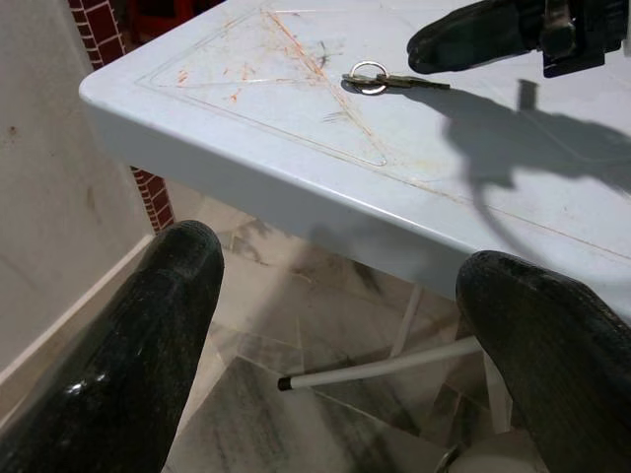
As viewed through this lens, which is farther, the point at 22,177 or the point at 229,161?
the point at 22,177

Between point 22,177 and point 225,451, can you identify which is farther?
point 225,451

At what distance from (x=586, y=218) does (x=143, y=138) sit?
0.797 ft

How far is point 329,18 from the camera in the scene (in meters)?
0.332

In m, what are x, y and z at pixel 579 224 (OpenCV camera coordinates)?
(0.131, -0.007, 0.194)

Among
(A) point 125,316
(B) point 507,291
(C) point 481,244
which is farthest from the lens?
(C) point 481,244

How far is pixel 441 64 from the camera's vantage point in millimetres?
231

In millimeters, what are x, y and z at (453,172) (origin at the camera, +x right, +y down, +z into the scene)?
(74, -35, 214)

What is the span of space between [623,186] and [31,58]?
72.6 cm

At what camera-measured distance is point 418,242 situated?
188 mm

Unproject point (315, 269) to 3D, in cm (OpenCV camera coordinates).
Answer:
(0.2, 8.0, 100.9)

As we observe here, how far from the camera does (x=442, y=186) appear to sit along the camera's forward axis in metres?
0.206

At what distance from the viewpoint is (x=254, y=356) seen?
87.6 centimetres

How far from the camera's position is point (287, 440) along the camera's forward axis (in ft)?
2.603

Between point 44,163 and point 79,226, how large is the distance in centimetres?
15.4

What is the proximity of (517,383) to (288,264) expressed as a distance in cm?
94.1

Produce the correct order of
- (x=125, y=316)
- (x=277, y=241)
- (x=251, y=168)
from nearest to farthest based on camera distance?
(x=125, y=316), (x=251, y=168), (x=277, y=241)

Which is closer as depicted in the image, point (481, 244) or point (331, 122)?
point (481, 244)

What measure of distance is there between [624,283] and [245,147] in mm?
192

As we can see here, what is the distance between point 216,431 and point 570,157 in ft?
2.595

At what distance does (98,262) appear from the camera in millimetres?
848

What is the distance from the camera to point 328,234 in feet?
0.697

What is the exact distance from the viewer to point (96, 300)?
0.873 m
